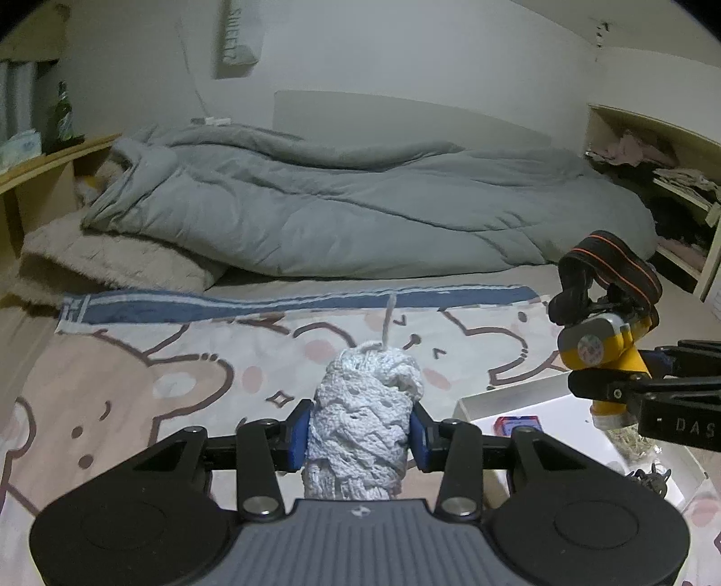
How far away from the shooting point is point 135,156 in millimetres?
464

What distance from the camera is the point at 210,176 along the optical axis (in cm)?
61.6

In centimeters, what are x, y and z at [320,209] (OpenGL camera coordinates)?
(-8.6, 26.2, -69.5)

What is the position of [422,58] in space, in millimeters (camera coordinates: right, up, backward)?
(219, 966, -891)

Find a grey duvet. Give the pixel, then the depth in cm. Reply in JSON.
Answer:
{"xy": [360, 211], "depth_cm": 71.1}

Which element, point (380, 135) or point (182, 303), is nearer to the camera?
point (182, 303)

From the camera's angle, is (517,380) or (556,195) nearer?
(517,380)

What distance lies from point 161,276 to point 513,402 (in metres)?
0.602

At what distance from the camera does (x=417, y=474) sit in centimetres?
33.9

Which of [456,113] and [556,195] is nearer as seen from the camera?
[556,195]

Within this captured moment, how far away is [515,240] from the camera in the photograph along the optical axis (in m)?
0.779

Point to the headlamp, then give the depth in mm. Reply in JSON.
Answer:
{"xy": [600, 347], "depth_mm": 145}

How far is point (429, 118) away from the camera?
1028 millimetres

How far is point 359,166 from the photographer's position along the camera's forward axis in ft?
2.903

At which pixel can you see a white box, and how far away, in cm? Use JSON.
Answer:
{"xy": [518, 401], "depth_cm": 41.1}

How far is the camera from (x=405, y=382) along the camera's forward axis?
0.443 ft

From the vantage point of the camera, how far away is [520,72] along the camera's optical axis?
3.110 ft

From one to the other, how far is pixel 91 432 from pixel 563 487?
1.527 feet

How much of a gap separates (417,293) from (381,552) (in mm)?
604

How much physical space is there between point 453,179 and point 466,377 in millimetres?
644
